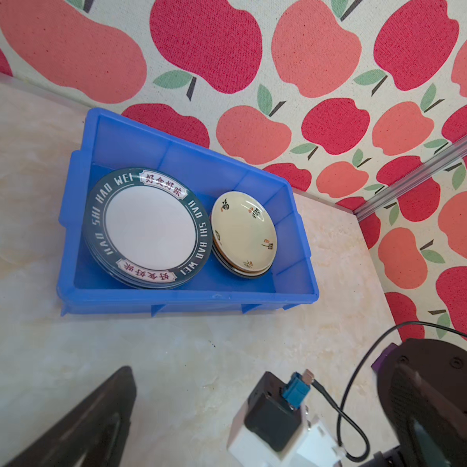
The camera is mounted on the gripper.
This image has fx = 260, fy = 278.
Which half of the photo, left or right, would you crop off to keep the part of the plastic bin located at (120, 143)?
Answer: Right
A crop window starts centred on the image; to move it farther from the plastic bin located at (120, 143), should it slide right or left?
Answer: Right
